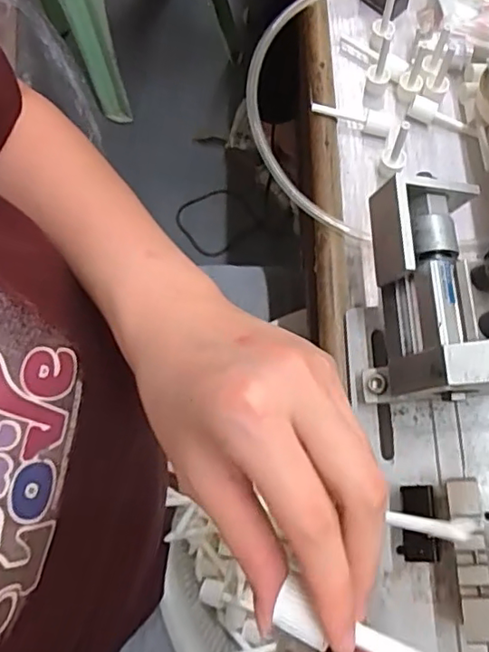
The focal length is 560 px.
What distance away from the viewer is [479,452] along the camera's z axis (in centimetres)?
33.1

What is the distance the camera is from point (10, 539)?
0.25 m

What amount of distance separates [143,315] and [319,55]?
0.990ft

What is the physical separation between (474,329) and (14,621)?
0.760ft

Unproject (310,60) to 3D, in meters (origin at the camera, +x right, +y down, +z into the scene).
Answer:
(0.056, -0.227, 0.436)

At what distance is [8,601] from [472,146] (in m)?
0.40

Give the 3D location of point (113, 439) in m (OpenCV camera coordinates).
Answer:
(-0.065, 0.054, 0.336)

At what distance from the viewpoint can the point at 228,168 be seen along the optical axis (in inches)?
45.83

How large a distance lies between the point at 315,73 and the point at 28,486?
0.35m

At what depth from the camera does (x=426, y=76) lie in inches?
16.28

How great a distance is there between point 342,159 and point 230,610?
1.341 ft

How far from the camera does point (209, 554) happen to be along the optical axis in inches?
22.63

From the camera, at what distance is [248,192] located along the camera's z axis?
3.804ft

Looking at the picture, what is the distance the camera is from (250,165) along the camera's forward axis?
3.718 feet

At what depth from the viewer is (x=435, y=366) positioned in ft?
0.95

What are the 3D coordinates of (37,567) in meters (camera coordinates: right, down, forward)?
(-0.077, 0.089, 0.264)

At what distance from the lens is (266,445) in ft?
0.64
